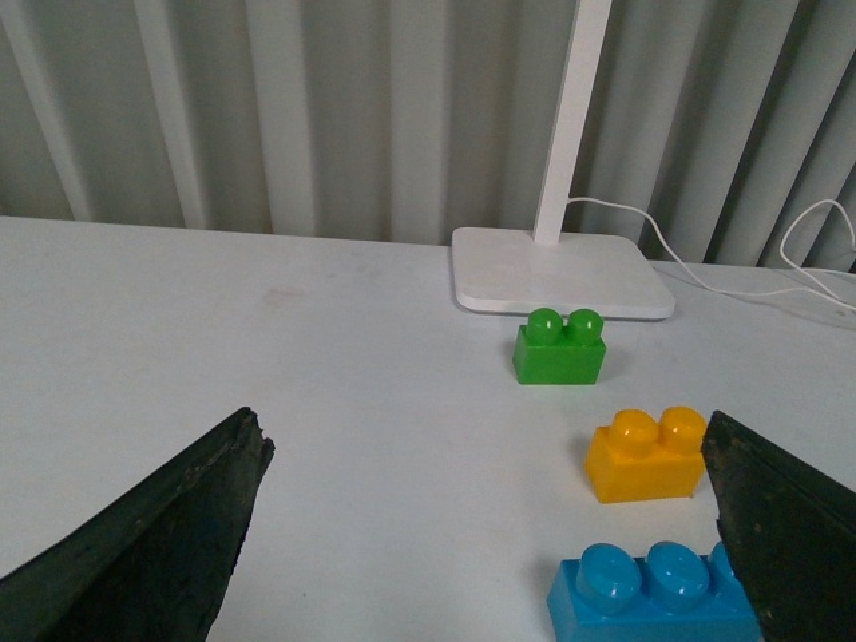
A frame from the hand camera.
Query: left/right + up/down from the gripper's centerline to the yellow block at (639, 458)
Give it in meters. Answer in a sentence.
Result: The end effector points straight at the yellow block at (639, 458) after shifting 0.118 m right and 0.160 m down.
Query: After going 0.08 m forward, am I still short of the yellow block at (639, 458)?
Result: yes
